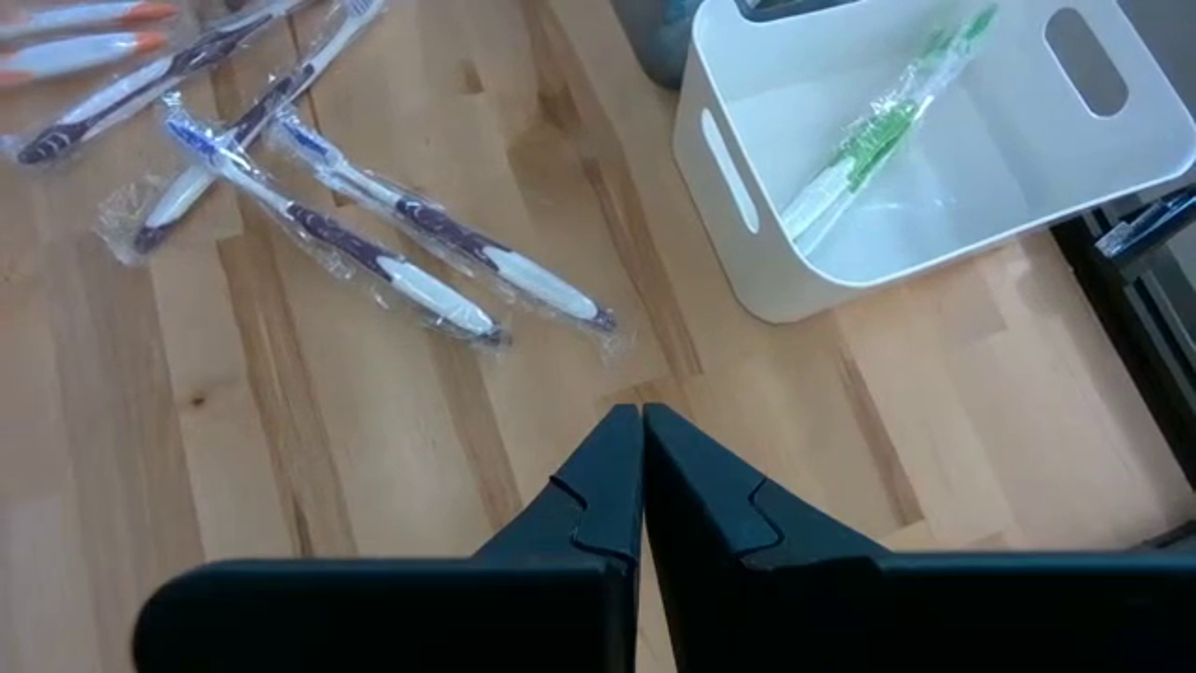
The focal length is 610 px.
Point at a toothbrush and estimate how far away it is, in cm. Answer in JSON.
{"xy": [404, 208], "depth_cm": 29.6}
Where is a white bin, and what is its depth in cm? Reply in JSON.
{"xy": [1015, 159], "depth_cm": 32.9}
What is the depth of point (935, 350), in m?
0.309
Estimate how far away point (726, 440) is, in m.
0.288
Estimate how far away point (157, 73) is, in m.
0.299
